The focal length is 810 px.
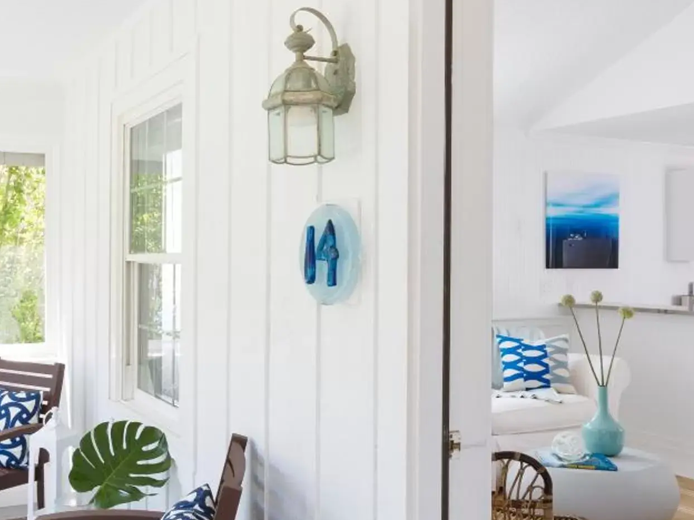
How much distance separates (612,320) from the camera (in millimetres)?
6316

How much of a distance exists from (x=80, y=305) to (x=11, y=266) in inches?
31.5

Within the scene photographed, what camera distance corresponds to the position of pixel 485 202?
1919 millimetres

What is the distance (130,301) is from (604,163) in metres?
4.11

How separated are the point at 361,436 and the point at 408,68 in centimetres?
84

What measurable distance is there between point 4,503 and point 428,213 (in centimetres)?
382

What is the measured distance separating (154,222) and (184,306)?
0.63 meters

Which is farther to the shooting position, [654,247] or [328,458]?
[654,247]

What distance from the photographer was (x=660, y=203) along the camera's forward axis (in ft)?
22.8

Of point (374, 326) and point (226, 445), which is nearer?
point (374, 326)

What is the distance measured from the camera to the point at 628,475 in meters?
4.10

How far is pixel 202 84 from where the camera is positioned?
2.74m

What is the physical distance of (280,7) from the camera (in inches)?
90.9

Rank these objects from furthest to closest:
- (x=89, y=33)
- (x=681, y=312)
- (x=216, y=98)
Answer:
(x=681, y=312) → (x=89, y=33) → (x=216, y=98)

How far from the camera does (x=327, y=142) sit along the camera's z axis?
199 centimetres

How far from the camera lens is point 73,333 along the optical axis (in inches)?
169

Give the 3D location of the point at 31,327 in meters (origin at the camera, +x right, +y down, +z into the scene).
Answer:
(-1.93, 0.42, 4.73)

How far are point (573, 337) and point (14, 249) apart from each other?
4.05m

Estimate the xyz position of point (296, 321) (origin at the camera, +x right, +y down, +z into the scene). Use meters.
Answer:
(-0.15, 0.17, 2.23)

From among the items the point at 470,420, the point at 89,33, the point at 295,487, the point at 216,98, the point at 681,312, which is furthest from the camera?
the point at 681,312

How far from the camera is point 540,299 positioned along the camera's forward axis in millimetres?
6233

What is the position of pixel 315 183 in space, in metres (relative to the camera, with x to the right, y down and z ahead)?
(-0.09, -0.20, 2.16)
